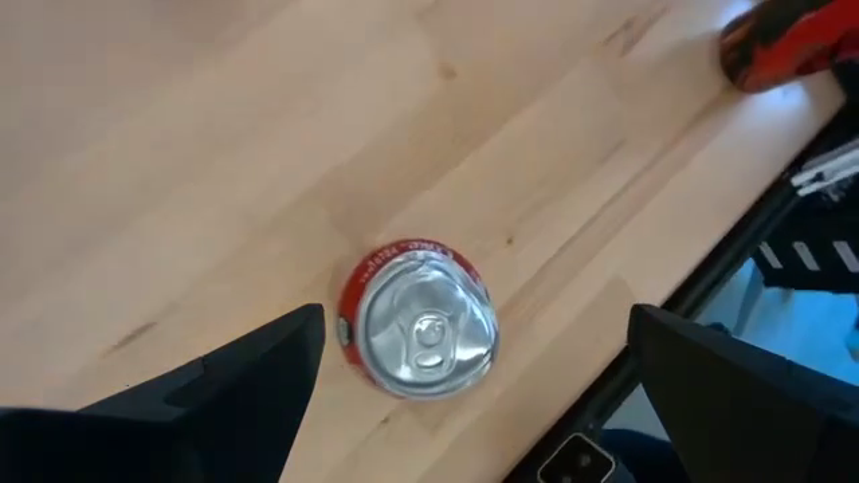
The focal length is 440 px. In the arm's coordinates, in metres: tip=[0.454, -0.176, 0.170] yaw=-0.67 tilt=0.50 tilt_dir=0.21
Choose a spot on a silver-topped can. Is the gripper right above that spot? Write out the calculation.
Silver-topped can: pixel (416, 322)
Spot straight below the gripper: (415, 302)
Offset right in the image ≈ 0.001 m
Offset up in the image ≈ -0.007 m
Image right, in the arm's axes = (cos(yaw), sin(yaw)) = (cos(-0.67), sin(-0.67)) = (0.784, -0.621)
Image up, in the arm's axes = (-sin(yaw), cos(yaw)) = (0.621, 0.784)
Move = offset right × image right + offset up × image up = 0.001 × (0.784, -0.621) + (-0.007) × (0.621, 0.784) = (-0.004, -0.006) m
Goal = tip + move = (0.454, -0.176) + (-0.004, -0.006) = (0.450, -0.182) m
Length of the move = √((-0.004)² + (-0.006)²) = 0.007 m
Lined up (within 0.02 m)? 0.007 < 0.02, so yes
